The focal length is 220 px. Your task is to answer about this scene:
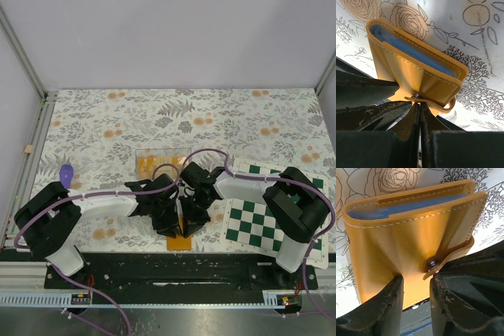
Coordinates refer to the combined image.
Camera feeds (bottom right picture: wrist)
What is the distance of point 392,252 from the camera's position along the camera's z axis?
0.117m

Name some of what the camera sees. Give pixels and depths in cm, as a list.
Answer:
- card holder [404,231]: 10.7 cm

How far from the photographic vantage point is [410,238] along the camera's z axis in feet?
0.373

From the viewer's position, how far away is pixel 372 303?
91mm

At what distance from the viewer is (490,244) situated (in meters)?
0.202

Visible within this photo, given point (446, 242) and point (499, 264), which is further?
point (446, 242)

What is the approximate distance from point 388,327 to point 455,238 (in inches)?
2.80

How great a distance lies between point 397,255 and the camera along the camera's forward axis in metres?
0.122

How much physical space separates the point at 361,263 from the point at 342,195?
1.44 inches

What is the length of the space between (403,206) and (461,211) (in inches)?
1.18

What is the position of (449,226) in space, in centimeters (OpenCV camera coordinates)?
(1.6, -1.4, 12.0)

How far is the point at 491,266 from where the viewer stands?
107 mm

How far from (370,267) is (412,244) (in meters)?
0.026

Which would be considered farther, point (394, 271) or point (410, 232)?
point (394, 271)

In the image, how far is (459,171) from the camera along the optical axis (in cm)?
11.9

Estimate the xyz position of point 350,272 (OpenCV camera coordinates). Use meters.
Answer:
(-0.044, 0.013, 0.138)

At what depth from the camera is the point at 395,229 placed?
10.3 cm

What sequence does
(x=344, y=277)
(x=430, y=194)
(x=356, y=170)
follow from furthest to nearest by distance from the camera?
1. (x=344, y=277)
2. (x=430, y=194)
3. (x=356, y=170)
